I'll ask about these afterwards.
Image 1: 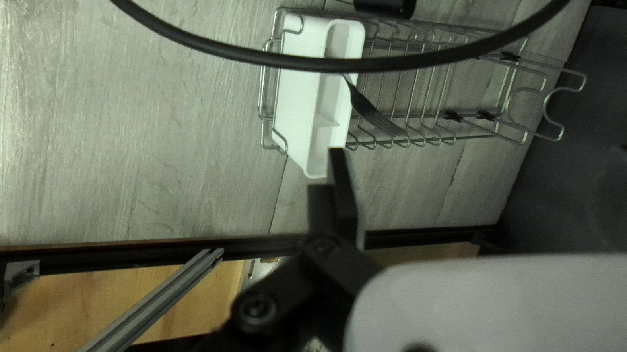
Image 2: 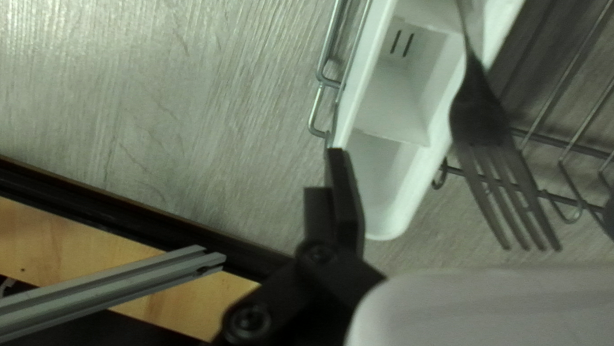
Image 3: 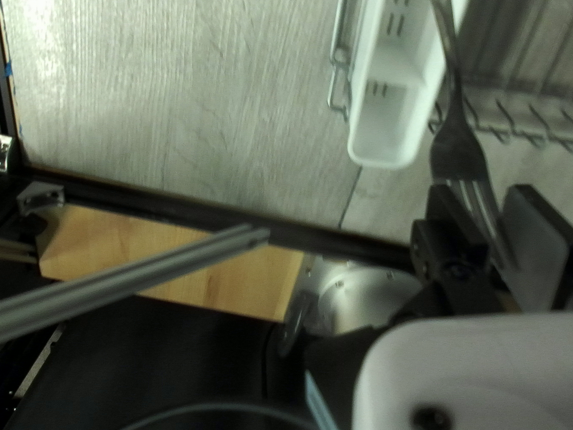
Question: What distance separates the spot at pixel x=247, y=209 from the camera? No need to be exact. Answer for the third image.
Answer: In camera coordinates, the spot at pixel x=247, y=209 has a depth of 44 centimetres.

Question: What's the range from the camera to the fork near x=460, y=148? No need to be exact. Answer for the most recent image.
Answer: In camera coordinates, the fork near x=460, y=148 has a depth of 17 centimetres.

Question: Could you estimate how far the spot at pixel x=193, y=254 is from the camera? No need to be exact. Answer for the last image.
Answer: The camera depth at the spot at pixel x=193, y=254 is 38 centimetres.

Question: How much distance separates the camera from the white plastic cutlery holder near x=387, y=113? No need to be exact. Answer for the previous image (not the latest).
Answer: Along the camera's viewing axis, the white plastic cutlery holder near x=387, y=113 is 22 centimetres out.

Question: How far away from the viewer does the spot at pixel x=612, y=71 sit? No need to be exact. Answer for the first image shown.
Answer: Looking through the camera, the spot at pixel x=612, y=71 is about 70 centimetres away.

